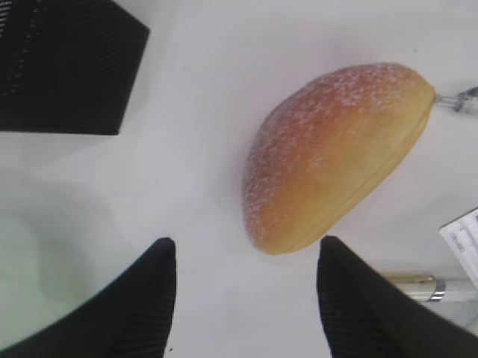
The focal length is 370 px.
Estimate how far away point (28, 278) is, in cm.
26.7
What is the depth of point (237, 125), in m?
0.238
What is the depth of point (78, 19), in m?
0.158
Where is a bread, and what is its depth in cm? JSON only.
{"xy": [336, 138], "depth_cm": 17.4}
